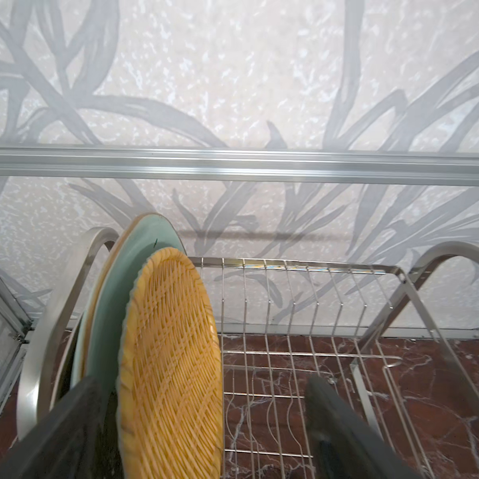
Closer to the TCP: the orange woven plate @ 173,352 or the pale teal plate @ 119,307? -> pale teal plate
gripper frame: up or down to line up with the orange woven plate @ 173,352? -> down
